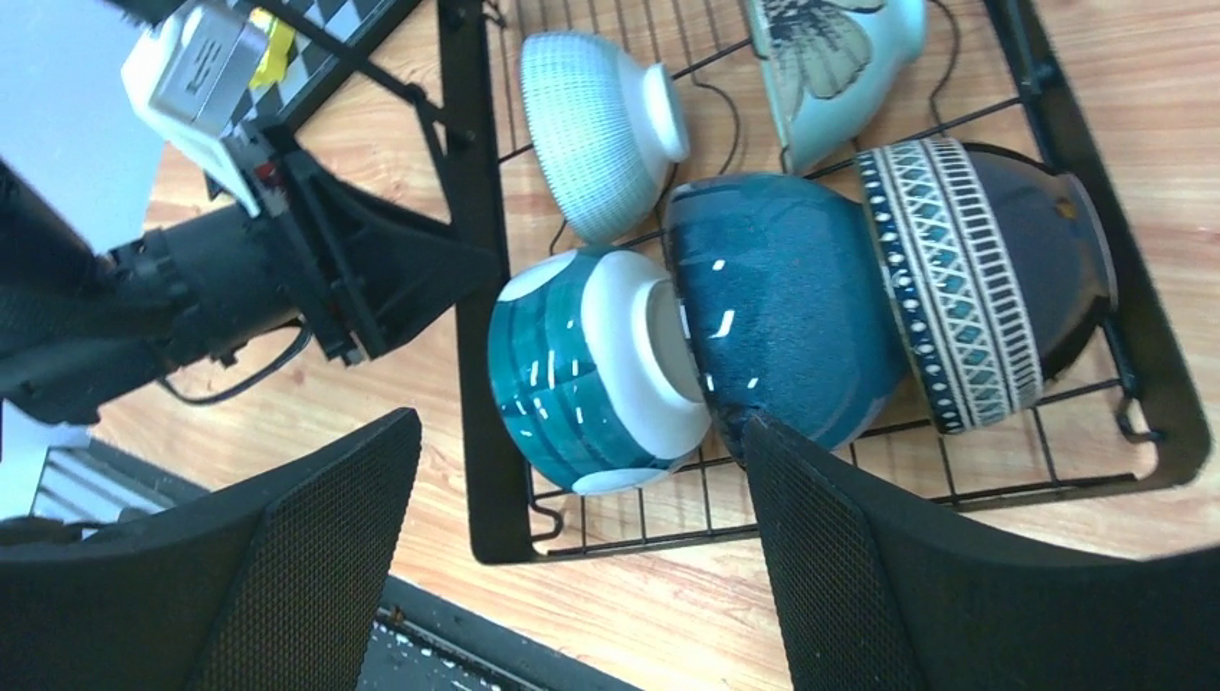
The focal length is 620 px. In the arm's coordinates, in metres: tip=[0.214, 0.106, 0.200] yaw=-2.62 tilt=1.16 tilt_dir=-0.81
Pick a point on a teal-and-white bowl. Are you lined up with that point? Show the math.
Teal-and-white bowl: at (594, 385)
Spot straight below the gripper: (775, 459)
Gap right in the image ≈ -0.027 m
Gap up in the image ≈ 0.020 m
Image right, in the arm's axes = (cos(yaw), sin(yaw)) = (cos(-2.62), sin(-2.62)) = (-0.867, -0.498)
Image up, in the arm's axes = (-sin(yaw), cos(yaw)) = (0.498, -0.867)
Move = gap right × image right + gap up × image up = -0.027 × (-0.867, -0.498) + 0.020 × (0.498, -0.867) = (0.033, -0.004) m
New position = tip + move = (0.214, 0.106) + (0.033, -0.004) = (0.247, 0.102) m
Distance to move = √(0.033² + (-0.004)²) = 0.033 m
Lined up (within 0.02 m)? 0.033 ≥ 0.02, so no
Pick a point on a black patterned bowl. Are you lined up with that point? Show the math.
Black patterned bowl: at (993, 252)
Spot straight below the gripper: (775, 459)
Gap right in the image ≈ 0.095 m
Gap up in the image ≈ 0.054 m
Image right, in the arm's axes = (cos(yaw), sin(yaw)) = (cos(-2.62), sin(-2.62)) = (-0.867, -0.498)
Image up, in the arm's axes = (-sin(yaw), cos(yaw)) = (0.498, -0.867)
Move = gap right × image right + gap up × image up = 0.095 × (-0.867, -0.498) + 0.054 × (0.498, -0.867) = (-0.055, -0.094) m
New position = tip + move = (0.214, 0.106) + (-0.055, -0.094) = (0.159, 0.012) m
Distance to move = √((-0.055)² + (-0.094)²) = 0.109 m
Lined up (within 0.02 m)? 0.109 ≥ 0.02, so no
